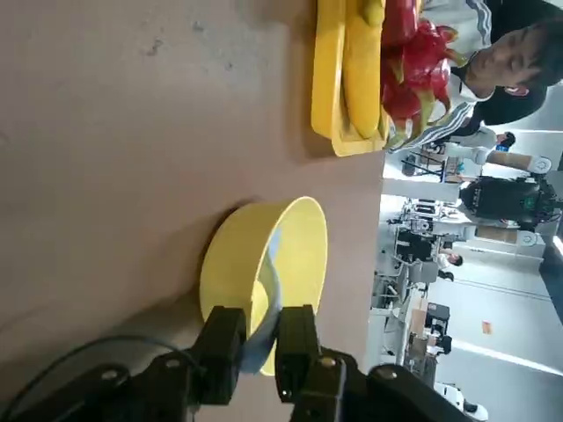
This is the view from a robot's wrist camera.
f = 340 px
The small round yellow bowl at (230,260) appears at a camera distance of 194 mm.
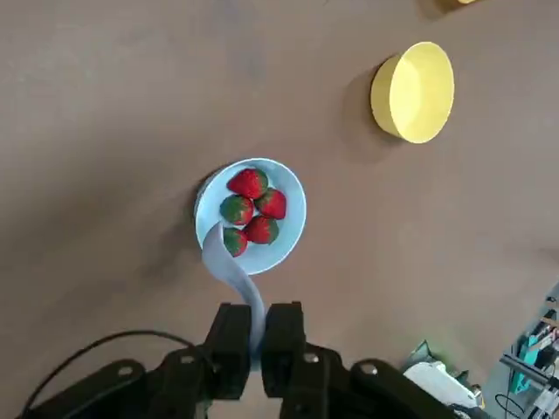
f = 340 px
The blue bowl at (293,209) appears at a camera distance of 366 mm.
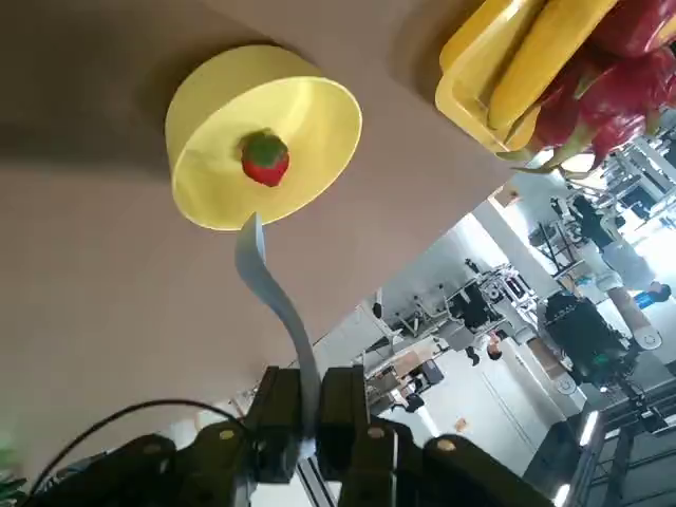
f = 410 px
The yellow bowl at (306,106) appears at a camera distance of 267 mm.
